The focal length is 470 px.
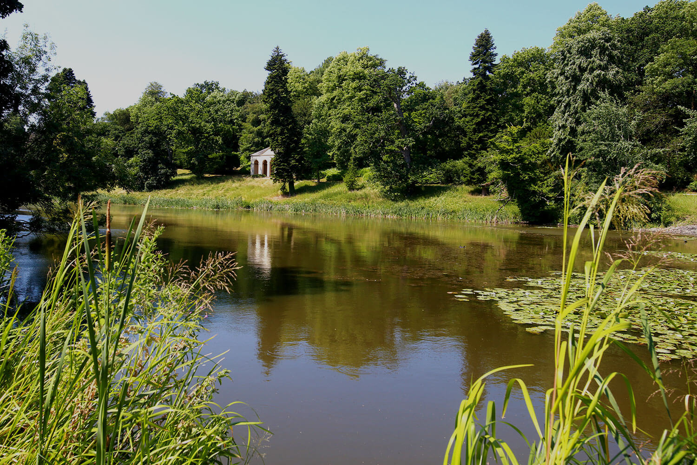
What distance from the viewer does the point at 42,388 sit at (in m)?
1.42

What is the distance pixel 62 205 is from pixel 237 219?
13.9 meters

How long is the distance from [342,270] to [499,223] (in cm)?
2047

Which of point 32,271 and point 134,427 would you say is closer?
point 134,427

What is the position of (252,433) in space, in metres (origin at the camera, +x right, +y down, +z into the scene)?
(-0.78, 1.64, 3.87)

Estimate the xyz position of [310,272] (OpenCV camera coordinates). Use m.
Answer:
(-0.88, 0.92, 10.99)

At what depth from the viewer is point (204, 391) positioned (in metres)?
2.87

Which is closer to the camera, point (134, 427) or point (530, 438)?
point (134, 427)

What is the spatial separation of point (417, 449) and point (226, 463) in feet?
4.65

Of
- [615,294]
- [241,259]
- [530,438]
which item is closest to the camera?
[530,438]

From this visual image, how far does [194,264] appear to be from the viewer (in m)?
10.7

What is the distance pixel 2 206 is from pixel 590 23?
38760 mm

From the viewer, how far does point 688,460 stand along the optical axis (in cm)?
158

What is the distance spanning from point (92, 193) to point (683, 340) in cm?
1599

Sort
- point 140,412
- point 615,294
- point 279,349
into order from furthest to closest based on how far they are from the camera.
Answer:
point 615,294 → point 279,349 → point 140,412

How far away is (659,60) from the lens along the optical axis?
29.0 metres

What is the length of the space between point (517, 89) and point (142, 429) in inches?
1539

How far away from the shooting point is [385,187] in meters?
36.4

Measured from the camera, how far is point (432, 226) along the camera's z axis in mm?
25312

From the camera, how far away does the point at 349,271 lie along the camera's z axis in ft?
36.7

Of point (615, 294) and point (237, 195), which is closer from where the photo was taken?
point (615, 294)

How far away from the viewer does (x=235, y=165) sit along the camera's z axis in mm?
52969

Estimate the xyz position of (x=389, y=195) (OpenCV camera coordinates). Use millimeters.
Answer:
(3138, -2819, 36188)
